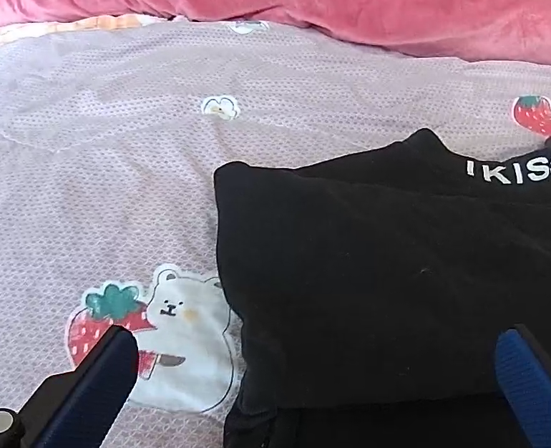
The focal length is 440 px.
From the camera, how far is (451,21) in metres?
0.458

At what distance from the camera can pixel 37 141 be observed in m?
0.338

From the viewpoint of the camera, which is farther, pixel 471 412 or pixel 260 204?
pixel 260 204

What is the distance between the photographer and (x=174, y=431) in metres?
0.176

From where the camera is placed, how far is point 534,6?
43.5cm

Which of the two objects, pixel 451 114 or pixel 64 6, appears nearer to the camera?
pixel 451 114

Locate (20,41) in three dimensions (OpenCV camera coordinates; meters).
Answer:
(-0.364, -0.249, 0.506)

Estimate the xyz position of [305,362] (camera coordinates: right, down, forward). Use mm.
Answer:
(12, 60, 184)

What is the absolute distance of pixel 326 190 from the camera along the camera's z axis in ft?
0.830

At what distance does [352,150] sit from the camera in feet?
1.102

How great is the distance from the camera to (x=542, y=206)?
27.3 cm

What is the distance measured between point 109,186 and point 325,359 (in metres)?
0.203

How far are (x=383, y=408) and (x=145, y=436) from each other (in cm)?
10.4

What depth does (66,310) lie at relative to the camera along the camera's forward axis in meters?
0.225

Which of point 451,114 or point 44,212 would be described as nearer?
point 44,212

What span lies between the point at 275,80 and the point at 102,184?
20.4 cm

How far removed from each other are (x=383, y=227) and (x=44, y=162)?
263 mm

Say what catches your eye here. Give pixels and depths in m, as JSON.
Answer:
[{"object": "bed", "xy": [99, 127], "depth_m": 0.353}]
